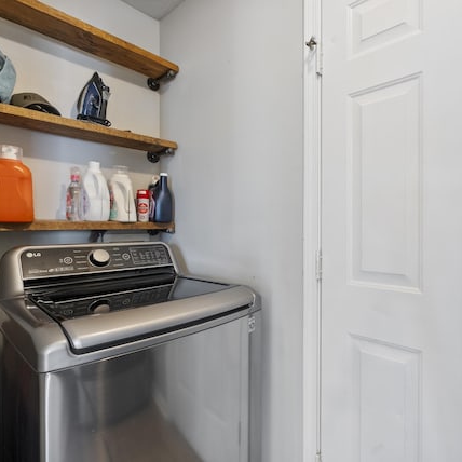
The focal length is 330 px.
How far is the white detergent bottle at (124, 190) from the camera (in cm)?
161.2
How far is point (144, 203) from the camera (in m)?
1.696
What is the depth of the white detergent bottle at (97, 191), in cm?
150.1
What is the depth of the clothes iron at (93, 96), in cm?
154.0
